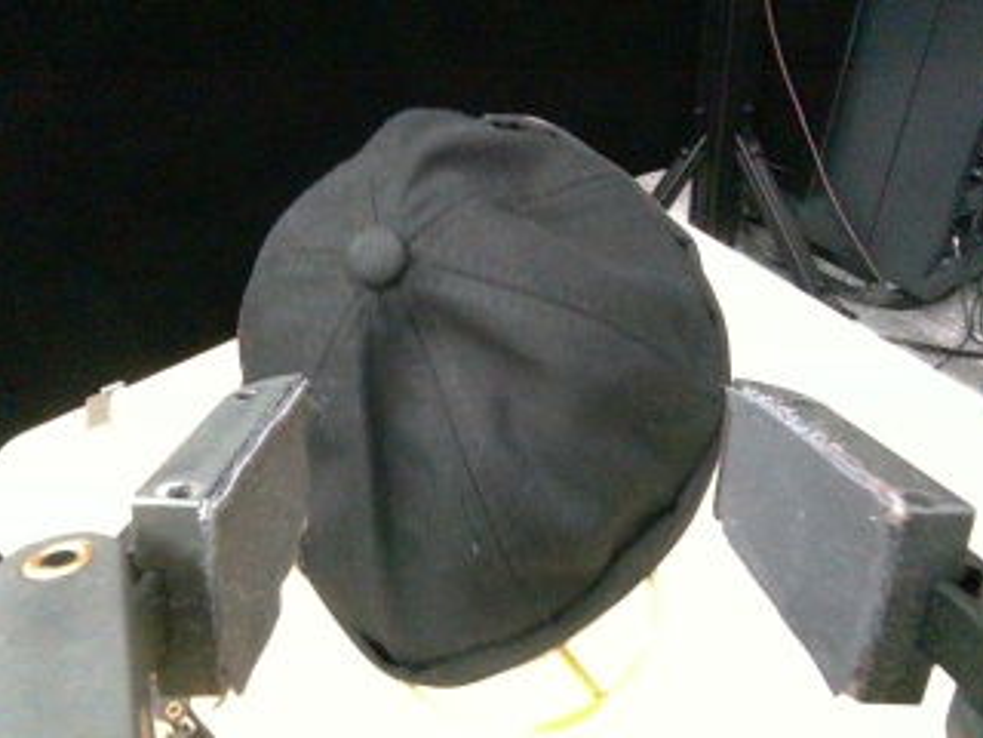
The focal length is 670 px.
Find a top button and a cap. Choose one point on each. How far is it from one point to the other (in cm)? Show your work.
Top button: at (376, 256), depth ~ 17.5 cm
Cap: at (505, 382), depth ~ 17.7 cm
Gap across the image ~ 4.7 cm
Depth gap = 17.7 - 17.5 = 0.2 cm
Total distance = sqrt(gap across the image**2 + depth gap**2) = sqrt(4.7**2 + 0.2**2) = 4.7 cm
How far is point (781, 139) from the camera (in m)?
1.36
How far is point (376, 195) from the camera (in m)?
0.19
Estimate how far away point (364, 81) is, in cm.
113.0
